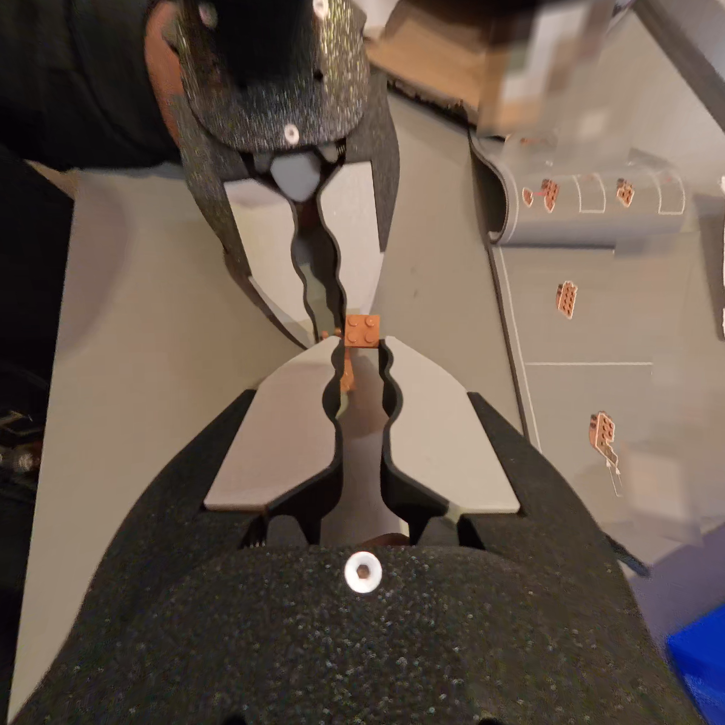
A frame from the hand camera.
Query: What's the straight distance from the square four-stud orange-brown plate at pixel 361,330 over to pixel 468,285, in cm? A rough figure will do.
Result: My estimate is 11 cm.
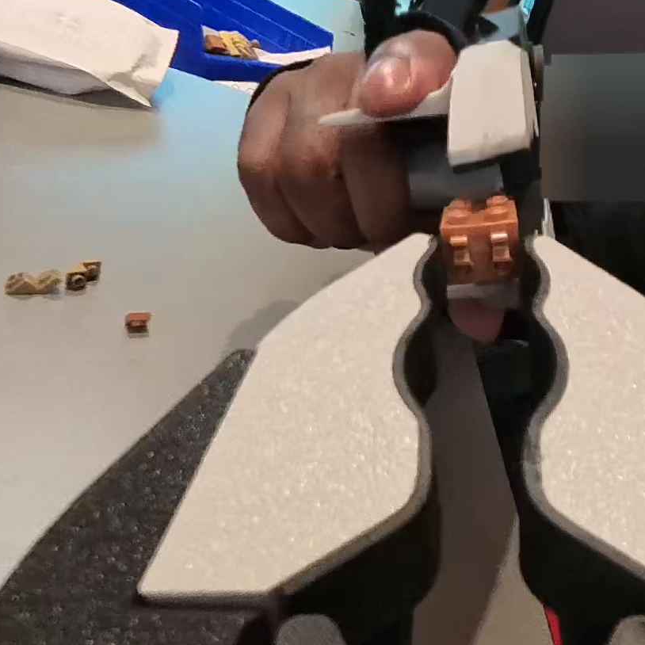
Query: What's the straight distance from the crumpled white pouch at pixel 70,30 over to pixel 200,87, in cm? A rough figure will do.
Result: My estimate is 13 cm.
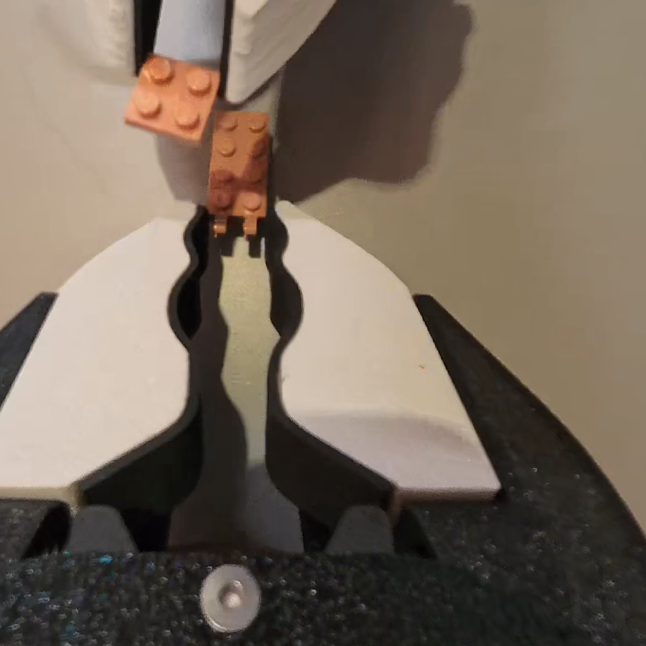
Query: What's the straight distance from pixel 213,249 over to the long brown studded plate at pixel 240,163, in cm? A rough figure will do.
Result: My estimate is 3 cm.
